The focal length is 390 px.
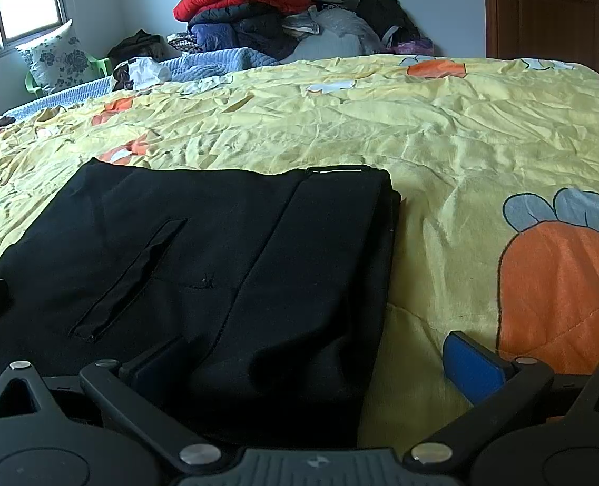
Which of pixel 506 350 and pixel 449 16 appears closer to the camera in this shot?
pixel 506 350

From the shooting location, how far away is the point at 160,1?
238.8 centimetres

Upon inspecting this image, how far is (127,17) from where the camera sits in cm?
253.3

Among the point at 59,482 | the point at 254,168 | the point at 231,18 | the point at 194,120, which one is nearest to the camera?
the point at 59,482

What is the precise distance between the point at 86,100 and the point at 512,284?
3.319 ft

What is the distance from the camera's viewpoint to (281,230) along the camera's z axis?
16.9 cm

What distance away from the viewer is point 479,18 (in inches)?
73.07

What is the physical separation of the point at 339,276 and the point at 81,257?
166mm

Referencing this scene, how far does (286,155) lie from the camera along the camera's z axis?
0.318 m

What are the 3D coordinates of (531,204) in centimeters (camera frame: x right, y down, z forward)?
(13.5, -2.3, 20.2)

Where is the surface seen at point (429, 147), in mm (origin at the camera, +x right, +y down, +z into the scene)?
(100, -75, 289)

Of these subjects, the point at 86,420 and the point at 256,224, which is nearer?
the point at 86,420

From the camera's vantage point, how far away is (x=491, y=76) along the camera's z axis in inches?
16.34

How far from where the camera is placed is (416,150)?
0.942 feet

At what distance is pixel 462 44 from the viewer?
1.982 m

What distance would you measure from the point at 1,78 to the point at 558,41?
3312 mm

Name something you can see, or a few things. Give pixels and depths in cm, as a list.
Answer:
- bedspread (454, 142): 29.4 cm

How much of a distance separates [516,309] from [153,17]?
3141 mm
